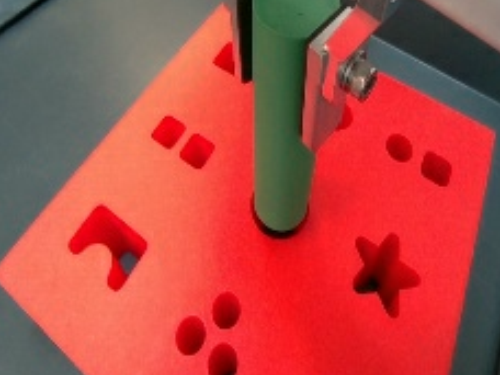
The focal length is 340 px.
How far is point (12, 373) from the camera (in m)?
0.211
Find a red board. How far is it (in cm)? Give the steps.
Location: (354, 279)
Endpoints: (72, 179), (457, 332)
Apparent span = √((457 - 72)² + (332 - 179)²) = 414 px
True span ≈ 23.3 cm
Distance = focal length · true span / apparent span = 340 · 23.3 / 414 = 19.1 cm
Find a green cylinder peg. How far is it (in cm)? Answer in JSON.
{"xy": [288, 7], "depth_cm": 12.7}
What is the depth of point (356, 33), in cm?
11.2
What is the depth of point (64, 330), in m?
0.175
